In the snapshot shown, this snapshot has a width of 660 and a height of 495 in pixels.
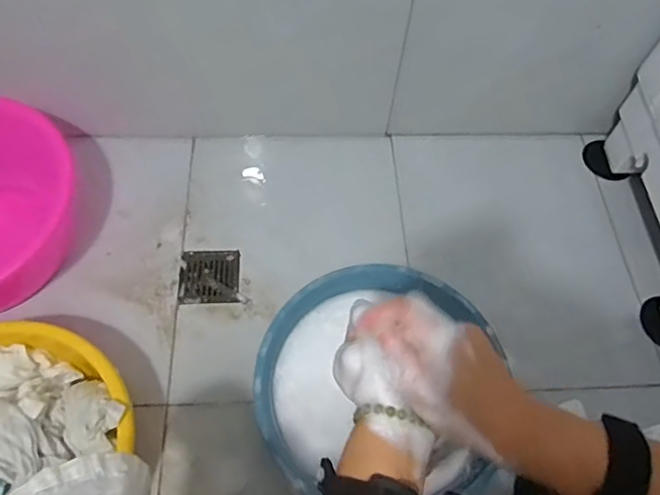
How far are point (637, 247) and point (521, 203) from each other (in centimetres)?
23.1

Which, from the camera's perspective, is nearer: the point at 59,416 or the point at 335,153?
the point at 59,416

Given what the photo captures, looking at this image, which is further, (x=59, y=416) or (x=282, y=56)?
(x=282, y=56)

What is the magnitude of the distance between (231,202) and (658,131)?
735 millimetres

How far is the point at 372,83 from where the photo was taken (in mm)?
962

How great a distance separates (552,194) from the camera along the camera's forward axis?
0.983 m

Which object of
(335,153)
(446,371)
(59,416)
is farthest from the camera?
(335,153)

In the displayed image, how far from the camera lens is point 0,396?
69.1cm

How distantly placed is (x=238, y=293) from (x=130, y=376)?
8.26 inches

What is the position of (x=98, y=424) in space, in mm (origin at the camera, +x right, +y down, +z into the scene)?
(-287, 219, 644)

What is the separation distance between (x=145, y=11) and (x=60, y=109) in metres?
0.259

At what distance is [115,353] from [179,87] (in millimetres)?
499

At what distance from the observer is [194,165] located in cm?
99.6

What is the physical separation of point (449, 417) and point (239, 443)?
0.513m

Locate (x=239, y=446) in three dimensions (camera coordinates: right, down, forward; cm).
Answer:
(-13.3, 29.3, 76.5)

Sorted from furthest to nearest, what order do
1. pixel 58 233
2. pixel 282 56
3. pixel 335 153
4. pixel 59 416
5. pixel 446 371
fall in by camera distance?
1. pixel 335 153
2. pixel 282 56
3. pixel 58 233
4. pixel 59 416
5. pixel 446 371

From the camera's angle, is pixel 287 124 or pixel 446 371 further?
pixel 287 124

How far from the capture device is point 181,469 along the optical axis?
0.737 m

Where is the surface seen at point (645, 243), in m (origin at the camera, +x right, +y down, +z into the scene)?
(0.588, -0.008, 0.969)

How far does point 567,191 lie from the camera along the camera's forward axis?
0.992 metres

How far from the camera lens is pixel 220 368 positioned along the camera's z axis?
821 millimetres

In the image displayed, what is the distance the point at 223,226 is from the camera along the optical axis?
3.047 feet

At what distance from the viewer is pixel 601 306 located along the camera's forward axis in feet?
2.962
